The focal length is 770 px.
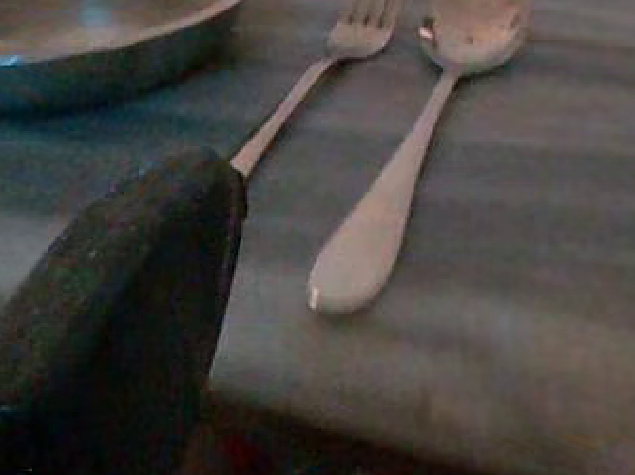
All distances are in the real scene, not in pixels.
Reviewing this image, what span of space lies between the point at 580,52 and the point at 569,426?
17.5cm

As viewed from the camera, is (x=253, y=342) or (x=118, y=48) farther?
(x=118, y=48)

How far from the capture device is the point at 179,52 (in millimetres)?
242

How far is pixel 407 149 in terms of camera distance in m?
0.222

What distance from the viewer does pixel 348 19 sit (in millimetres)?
293

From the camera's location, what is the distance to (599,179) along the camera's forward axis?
0.698ft

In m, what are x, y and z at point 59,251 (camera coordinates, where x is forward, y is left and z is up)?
(0.075, 0.024, -0.001)

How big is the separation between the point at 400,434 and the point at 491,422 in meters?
0.018

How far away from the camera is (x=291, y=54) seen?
277 millimetres

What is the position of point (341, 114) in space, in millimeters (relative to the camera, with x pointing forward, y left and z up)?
(243, -7, 39)

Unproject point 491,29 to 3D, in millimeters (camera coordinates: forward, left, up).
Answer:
(264, -62, 75)

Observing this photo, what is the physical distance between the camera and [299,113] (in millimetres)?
244

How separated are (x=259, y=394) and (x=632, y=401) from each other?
0.252 ft

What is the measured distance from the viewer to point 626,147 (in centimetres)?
22.6

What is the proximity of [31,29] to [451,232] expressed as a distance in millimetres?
182

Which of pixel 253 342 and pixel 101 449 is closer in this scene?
pixel 101 449

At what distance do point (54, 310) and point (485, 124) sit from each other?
191 millimetres

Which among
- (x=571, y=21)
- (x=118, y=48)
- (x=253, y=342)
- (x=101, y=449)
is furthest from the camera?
(x=571, y=21)

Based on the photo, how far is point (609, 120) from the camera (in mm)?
239

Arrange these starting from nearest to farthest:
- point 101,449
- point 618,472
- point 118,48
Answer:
point 101,449
point 618,472
point 118,48

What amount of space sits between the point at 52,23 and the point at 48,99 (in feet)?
0.220

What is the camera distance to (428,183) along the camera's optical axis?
8.41 inches

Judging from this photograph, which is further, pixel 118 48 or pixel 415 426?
pixel 118 48
